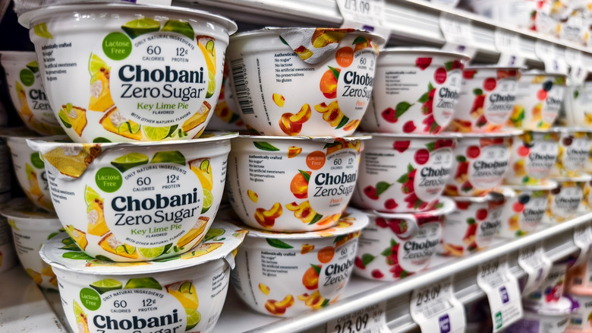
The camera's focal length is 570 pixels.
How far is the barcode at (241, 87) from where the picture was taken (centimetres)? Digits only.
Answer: 32.5
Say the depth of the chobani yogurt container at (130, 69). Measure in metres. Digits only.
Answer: 0.249
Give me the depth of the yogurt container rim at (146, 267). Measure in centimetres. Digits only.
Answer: 26.4
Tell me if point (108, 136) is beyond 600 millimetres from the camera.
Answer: no
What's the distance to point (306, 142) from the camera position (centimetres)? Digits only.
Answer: 31.0
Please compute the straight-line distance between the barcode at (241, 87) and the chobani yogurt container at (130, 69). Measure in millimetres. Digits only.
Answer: 87
